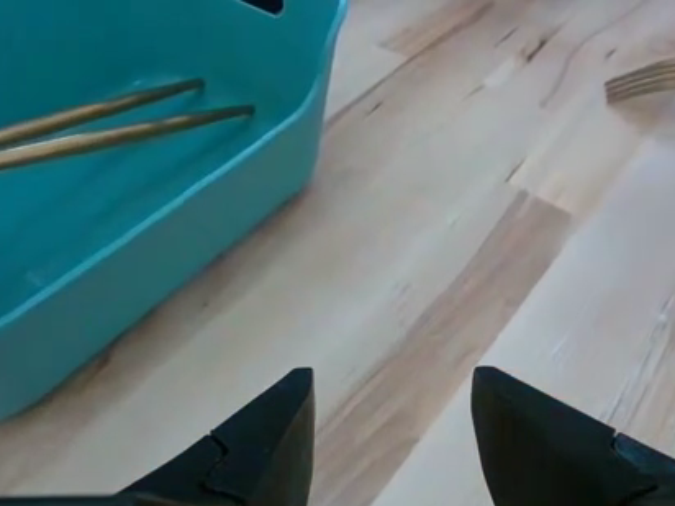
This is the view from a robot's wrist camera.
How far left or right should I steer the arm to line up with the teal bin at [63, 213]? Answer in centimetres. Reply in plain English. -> 13.1 centimeters left, more or less.
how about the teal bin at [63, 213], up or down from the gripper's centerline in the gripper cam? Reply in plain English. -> That's a move up.
